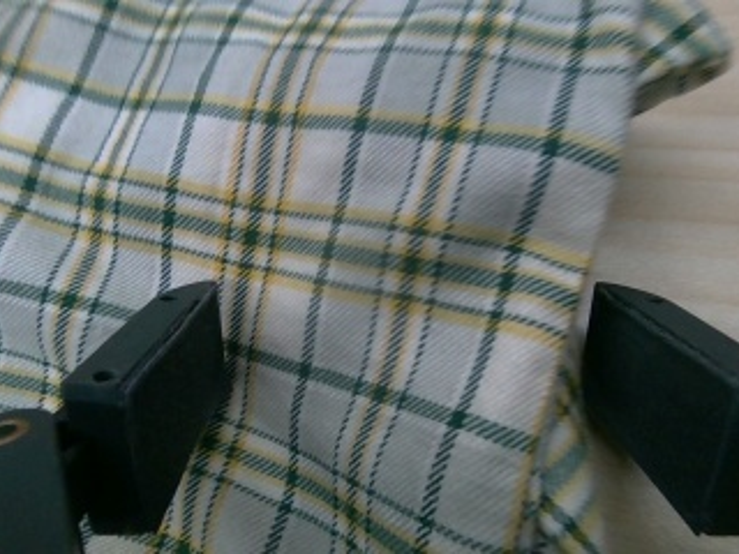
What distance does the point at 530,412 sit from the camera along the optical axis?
78mm

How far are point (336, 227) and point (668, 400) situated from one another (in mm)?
60

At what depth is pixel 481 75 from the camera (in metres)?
0.09

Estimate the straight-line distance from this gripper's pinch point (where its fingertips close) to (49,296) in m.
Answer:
0.08

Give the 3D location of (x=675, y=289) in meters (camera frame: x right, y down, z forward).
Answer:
(0.068, 0.003, 0.112)

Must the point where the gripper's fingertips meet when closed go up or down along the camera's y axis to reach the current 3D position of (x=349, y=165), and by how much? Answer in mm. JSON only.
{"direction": "up", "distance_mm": 28}

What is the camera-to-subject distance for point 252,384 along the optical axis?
91 mm

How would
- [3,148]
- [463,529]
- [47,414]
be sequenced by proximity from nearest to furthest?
[47,414]
[463,529]
[3,148]

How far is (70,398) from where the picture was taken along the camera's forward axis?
5.8 centimetres

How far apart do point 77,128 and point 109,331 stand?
5.6 centimetres

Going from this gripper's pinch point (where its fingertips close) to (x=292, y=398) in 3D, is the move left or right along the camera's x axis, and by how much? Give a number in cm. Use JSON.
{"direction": "left", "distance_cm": 2.1}

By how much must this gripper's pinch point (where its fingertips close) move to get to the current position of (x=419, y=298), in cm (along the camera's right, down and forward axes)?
(0.3, -0.3, -2.3)

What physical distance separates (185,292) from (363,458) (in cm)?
4.3

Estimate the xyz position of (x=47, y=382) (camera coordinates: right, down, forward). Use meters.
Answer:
(-0.076, 0.025, 0.116)

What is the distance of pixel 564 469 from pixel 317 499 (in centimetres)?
4.6

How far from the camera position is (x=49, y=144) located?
0.12 m

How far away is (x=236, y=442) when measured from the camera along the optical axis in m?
0.09

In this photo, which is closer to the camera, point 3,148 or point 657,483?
point 657,483

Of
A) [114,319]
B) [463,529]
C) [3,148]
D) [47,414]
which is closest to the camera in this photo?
[47,414]

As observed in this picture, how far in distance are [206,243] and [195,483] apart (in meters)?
0.05

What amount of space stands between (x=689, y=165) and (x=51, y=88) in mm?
161

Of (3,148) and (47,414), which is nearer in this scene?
(47,414)

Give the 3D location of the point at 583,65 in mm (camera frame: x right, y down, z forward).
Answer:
(36, -36, 85)

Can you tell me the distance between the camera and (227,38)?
4.47 inches

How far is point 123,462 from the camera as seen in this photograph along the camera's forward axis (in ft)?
0.20

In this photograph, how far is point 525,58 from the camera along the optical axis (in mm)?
88
